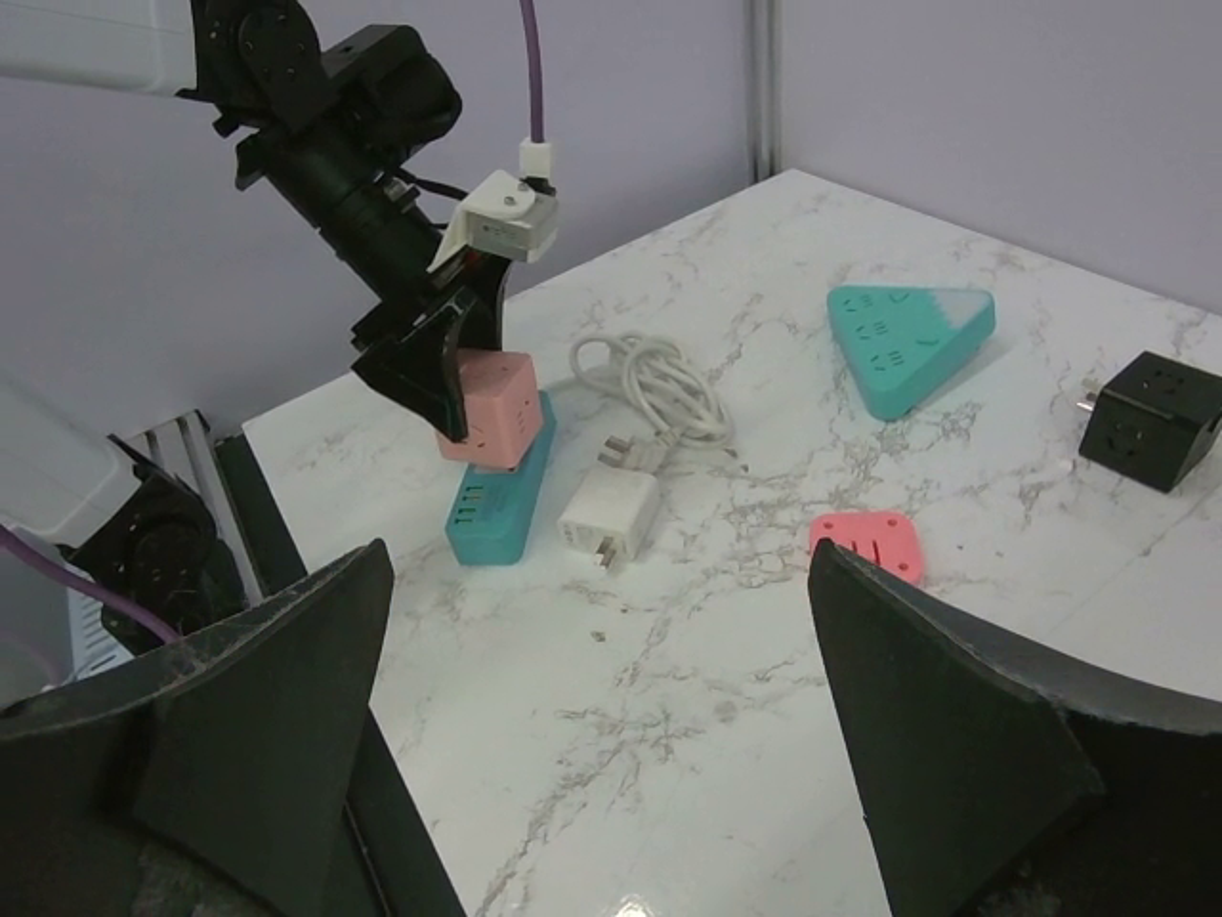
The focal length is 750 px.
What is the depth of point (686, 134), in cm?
88.2
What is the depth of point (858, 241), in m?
0.770
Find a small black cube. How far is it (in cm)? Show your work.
Pixel: (1156, 421)
Edges: (1132, 477), (1180, 364)
Span in pixels = sqrt((1180 - 1132)**2 + (477 - 364)**2) = 123 px
Real span ~ 7.6 cm
Distance = focal length * real span / span in pixels = 750 * 7.6 / 123 = 46.3 cm
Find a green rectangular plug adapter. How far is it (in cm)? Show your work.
Pixel: (493, 505)
Edges: (468, 469), (538, 487)
Span in pixels = sqrt((538 - 468)**2 + (487 - 469)**2) = 72 px
Real span ~ 5.3 cm
Distance = focal length * real span / span in pixels = 750 * 5.3 / 72 = 55.2 cm
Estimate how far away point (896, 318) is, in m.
0.600
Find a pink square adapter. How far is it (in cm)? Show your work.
Pixel: (499, 381)
Edges: (481, 467), (509, 354)
Span in pixels = sqrt((509 - 481)**2 + (467 - 354)**2) = 116 px
Real span ~ 8.0 cm
Distance = focal length * real span / span in pixels = 750 * 8.0 / 116 = 51.7 cm
